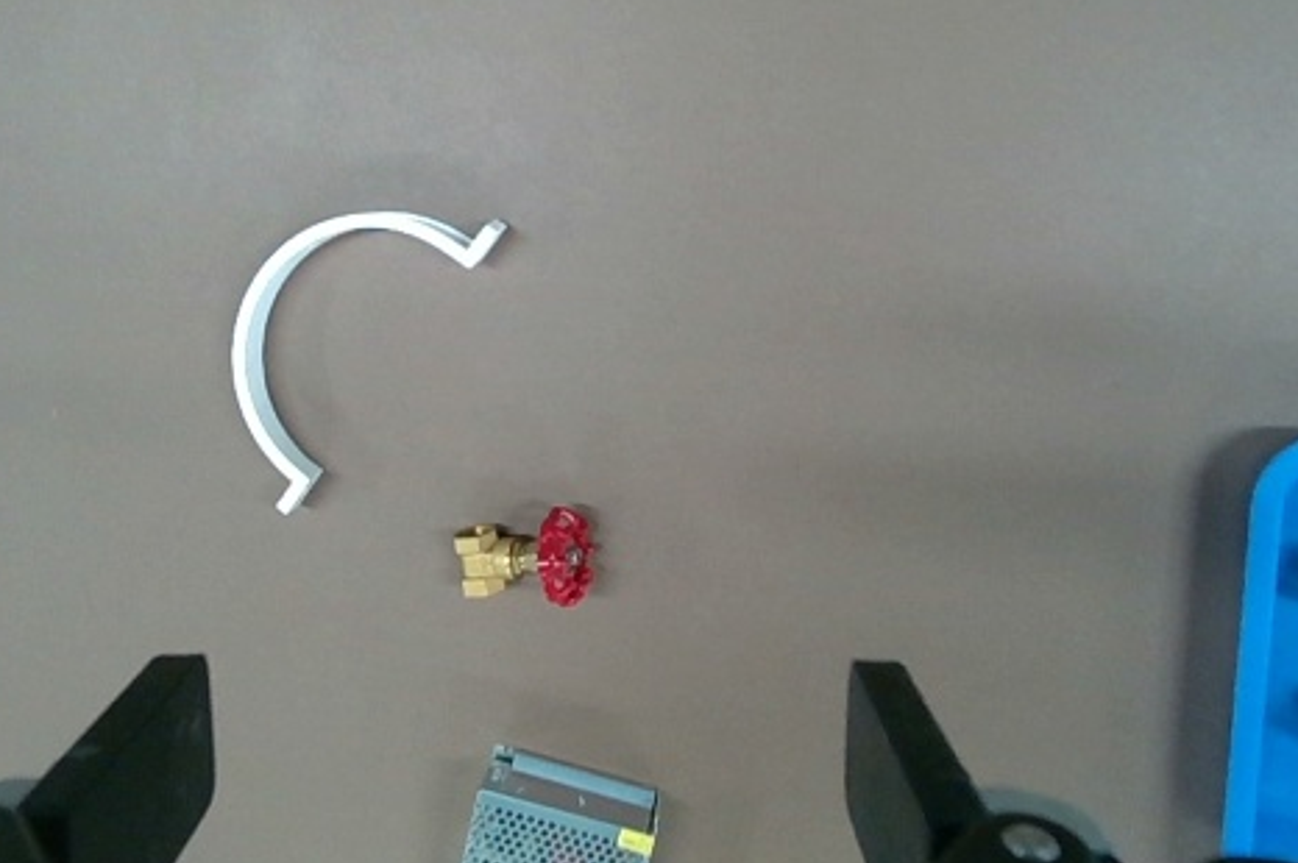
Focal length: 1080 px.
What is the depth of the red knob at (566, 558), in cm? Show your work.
True size ≈ 5.1 cm
Opposite edges: (566, 508), (566, 605)
Size in pixels = 605 - 508 = 97 px
Distance = focal length · true size / size in pixels = 1080 · 5.1 / 97 = 56.8 cm
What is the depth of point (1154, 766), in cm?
58.3
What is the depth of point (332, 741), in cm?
63.1
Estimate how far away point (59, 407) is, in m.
0.627
